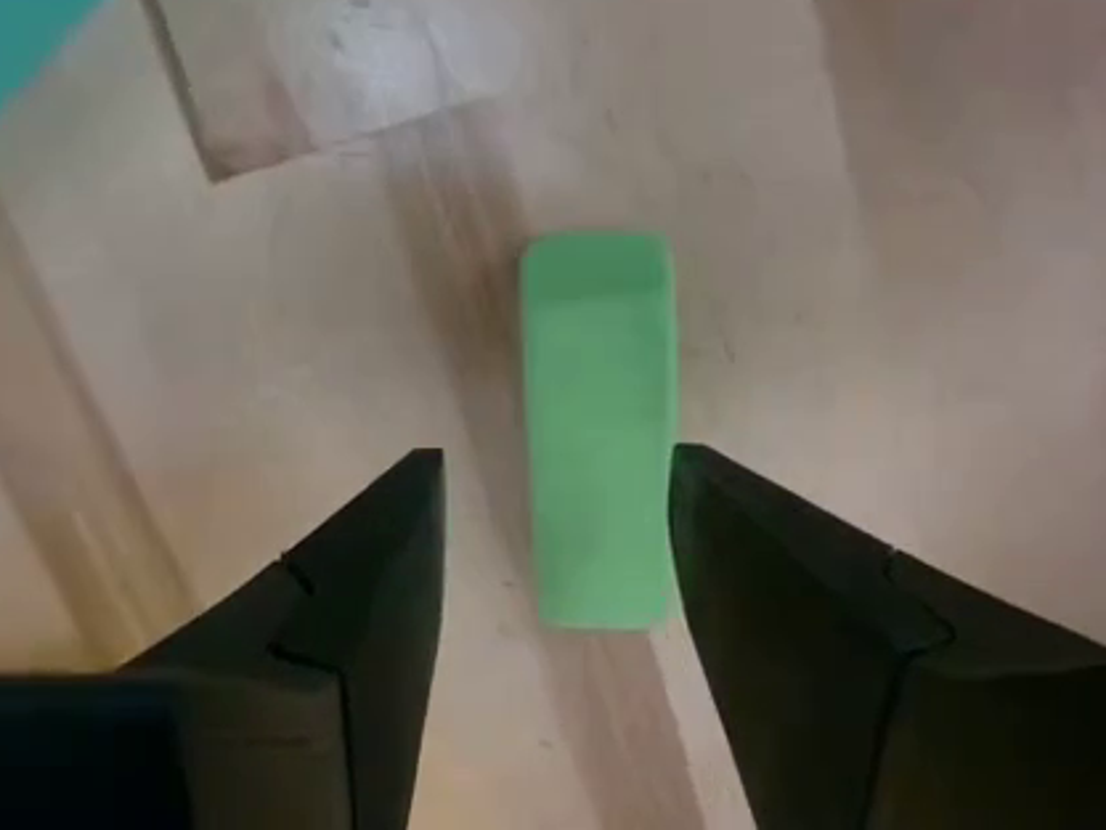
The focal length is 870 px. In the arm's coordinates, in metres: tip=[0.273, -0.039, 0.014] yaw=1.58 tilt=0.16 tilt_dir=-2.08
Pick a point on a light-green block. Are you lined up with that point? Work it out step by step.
Light-green block: at (600, 430)
Going straight down, the gripper lands at: (578, 444)
Offset right in the image ~ 0.003 m
Offset up in the image ~ 0.002 m
Image right, in the arm's axes = (cos(yaw), sin(yaw)) = (cos(1.58), sin(1.58)) = (-0.009, 1.000)
Image up, in the arm's axes = (-sin(yaw), cos(yaw)) = (-1.000, -0.009)
Move = offset right * image right + offset up * image up = 0.003 * (-0.009, 1.000) + 0.002 * (-1.000, -0.009) = (-0.002, 0.003) m
Target = tip + move = (0.273, -0.039) + (-0.002, 0.003) = (0.271, -0.036) m
Distance to move = sqrt((-0.002)**2 + 0.003**2) = 0.004 m
Lined up (within 0.02 m)? 0.004 < 0.02, so yes
